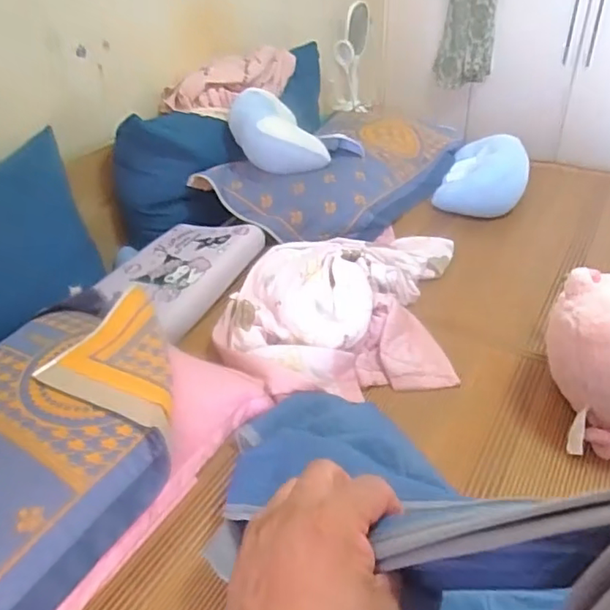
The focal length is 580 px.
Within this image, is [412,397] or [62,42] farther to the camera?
[62,42]

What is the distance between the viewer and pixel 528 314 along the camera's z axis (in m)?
1.10

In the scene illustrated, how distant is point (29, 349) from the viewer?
0.87 m

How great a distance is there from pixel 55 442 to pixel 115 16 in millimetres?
1039

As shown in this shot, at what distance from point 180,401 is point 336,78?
169.7 cm

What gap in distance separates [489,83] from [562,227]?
1.36 m

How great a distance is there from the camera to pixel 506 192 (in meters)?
1.44

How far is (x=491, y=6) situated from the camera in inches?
89.39

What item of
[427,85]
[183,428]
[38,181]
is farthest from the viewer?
[427,85]

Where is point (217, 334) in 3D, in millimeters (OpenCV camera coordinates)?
(-158, 54, 1046)

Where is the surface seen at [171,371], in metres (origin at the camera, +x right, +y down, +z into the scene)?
(-0.197, 0.099, 0.852)

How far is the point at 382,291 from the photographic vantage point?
1.10 meters

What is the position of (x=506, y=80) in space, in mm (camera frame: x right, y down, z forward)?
(848, -946, 2428)

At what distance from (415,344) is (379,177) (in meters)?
0.61

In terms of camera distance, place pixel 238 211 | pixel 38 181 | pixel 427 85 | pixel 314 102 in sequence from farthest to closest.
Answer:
1. pixel 427 85
2. pixel 314 102
3. pixel 238 211
4. pixel 38 181

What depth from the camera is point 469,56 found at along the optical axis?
2360 millimetres

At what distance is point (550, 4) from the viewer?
7.293 feet

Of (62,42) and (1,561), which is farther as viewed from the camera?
(62,42)

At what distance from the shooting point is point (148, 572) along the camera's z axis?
72.6 cm

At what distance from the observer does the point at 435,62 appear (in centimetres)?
244.3

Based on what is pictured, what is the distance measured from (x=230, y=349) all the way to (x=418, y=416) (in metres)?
0.34

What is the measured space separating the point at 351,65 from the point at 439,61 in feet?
1.53

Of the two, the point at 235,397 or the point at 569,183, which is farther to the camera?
the point at 569,183
